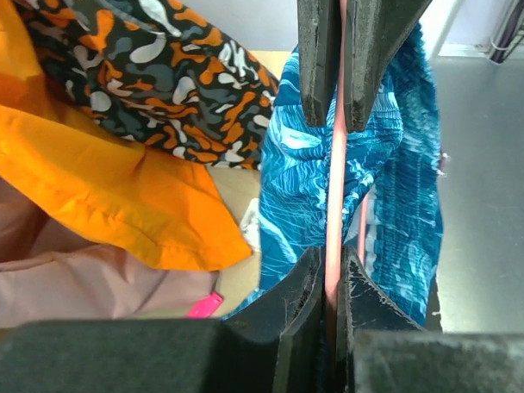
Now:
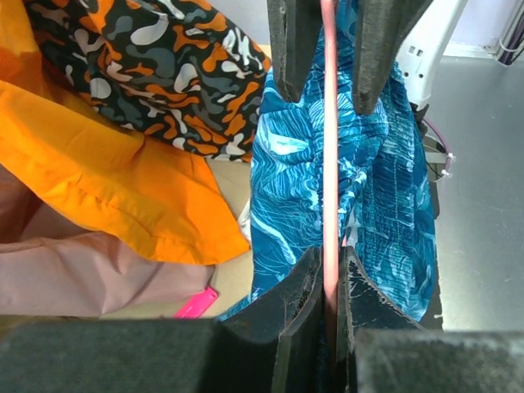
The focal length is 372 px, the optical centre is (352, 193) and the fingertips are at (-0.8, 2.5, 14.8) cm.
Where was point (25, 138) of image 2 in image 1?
[35, 161]
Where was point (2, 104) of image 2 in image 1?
[13, 131]
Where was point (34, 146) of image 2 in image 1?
[44, 168]
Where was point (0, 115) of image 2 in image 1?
[12, 142]
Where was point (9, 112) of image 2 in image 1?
[20, 138]
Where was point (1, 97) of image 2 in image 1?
[12, 125]
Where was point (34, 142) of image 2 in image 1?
[44, 165]
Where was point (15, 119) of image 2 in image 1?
[25, 144]
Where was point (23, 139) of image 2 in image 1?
[33, 162]
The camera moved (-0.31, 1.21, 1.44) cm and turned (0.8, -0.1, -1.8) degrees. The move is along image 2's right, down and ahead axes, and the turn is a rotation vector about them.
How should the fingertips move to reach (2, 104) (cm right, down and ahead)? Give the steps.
In image 1: (13, 131)
Lens distortion: small
Without the rotation = (13, 131) rotated by (-0.8, 0.1, 1.8) degrees = (17, 126)
Parallax in y = 126 - 104 = 22 px
Pixels from centre = 126 - 193 = -67 px
Depth = (focal length * move down - pixels from centre * move ahead) / parallax = (372 * 1.21 - (-67) * 1.44) / 22 = (450.12 - (-96.48)) / 22 = 546.6 / 22 = 24.8 cm
Right of the camera ~ -23.7 cm
Down from the camera ~ -6.0 cm
From the fingertips = (right, down, depth) - fingertips = (-23.7, -6.0, 24.8) - (-0.8, 2.5, 14.8) = (-22.9, -8.5, 10.0) cm
Between the fingers? no
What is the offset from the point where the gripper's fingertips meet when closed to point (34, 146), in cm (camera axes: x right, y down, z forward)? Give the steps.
In image 1: (44, 168)
Lens distortion: small
Without the rotation = (44, 168) rotated by (-0.8, 0.1, 1.8) degrees = (46, 164)
Parallax in y = 164 - 146 = 18 px
Pixels from centre = 164 - 193 = -29 px
Depth = (focal length * move down - pixels from centre * move ahead) / parallax = (372 * 1.21 - (-29) * 1.44) / 18 = (450.12 - (-41.76)) / 18 = 491.88 / 18 = 27.3 cm
Right of the camera ~ -23.7 cm
Down from the camera ~ -3.5 cm
From the fingertips = (right, down, depth) - fingertips = (-23.7, -3.5, 27.3) - (-0.8, 2.5, 14.8) = (-22.9, -6.0, 12.5) cm
Between the fingers? no
